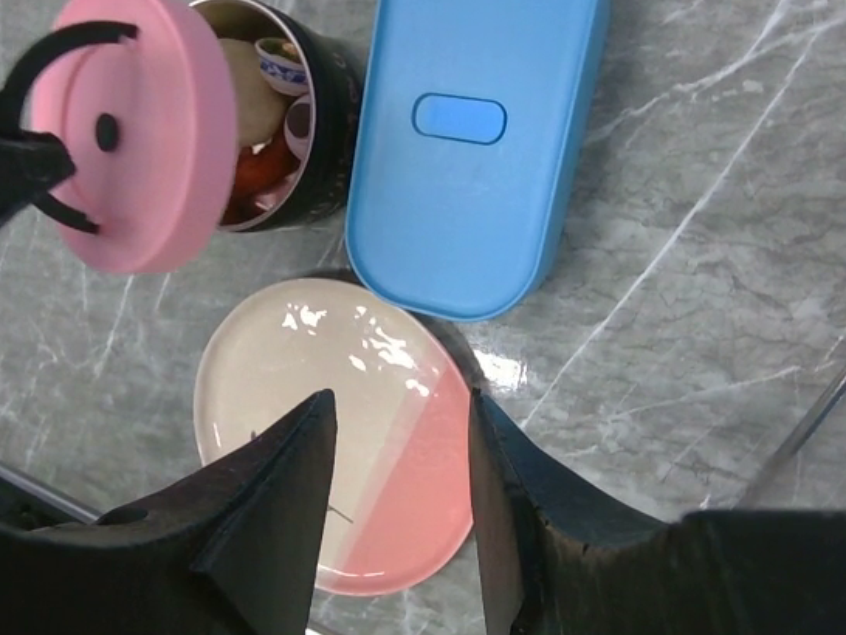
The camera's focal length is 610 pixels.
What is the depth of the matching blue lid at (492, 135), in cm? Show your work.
Actual span ≈ 10.6 cm
Edges: (361, 114), (578, 149)
Span in the image = √((578 - 361)² + (149 - 114)²) = 220 px
Depth = focal length · actual span / span in the image = 610 · 10.6 / 220 = 29.4 cm
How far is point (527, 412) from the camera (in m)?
0.346
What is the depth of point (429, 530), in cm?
37.4
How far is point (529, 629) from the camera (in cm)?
6.6
